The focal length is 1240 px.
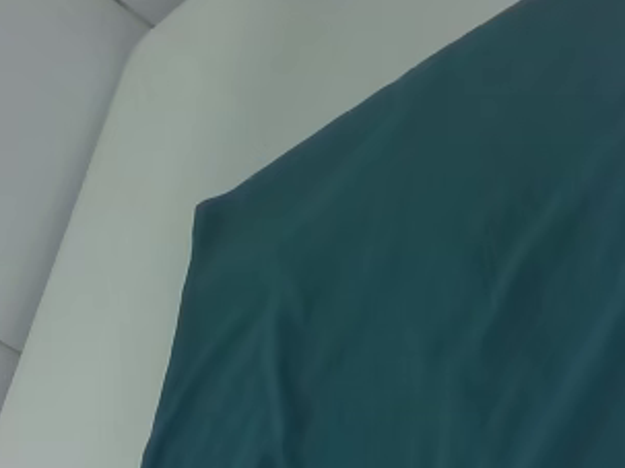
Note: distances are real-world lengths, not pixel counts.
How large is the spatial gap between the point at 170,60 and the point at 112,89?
10.3cm

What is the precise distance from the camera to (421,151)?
0.70 metres

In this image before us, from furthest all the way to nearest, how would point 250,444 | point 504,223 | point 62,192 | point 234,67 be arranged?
1. point 62,192
2. point 234,67
3. point 250,444
4. point 504,223

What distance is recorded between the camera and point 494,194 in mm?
625

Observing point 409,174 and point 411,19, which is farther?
point 411,19

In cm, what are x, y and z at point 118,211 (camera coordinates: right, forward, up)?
(-16.3, 104.2, 1.9)

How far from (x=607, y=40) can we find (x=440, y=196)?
0.370 ft

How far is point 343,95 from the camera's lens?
2.692 ft

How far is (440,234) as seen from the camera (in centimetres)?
64.5

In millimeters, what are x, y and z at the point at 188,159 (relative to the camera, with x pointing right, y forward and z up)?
(-97, 977, 58)

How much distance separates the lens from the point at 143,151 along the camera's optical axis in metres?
1.07

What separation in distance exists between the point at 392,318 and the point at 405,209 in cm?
7.5

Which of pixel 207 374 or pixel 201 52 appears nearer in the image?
pixel 207 374

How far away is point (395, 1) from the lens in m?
0.84

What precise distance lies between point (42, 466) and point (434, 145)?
1.279ft

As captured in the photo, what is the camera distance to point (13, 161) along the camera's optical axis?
1123mm

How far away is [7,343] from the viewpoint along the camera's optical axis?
3.459 feet

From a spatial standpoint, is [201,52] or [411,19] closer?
[411,19]

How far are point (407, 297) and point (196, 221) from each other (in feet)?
0.95

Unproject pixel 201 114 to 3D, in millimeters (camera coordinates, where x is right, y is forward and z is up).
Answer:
(-90, 1009, 97)

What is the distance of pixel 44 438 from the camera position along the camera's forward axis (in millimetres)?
911

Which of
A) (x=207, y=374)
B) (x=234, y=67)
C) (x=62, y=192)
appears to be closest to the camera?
(x=207, y=374)

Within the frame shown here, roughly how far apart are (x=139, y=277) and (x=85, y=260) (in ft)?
0.42
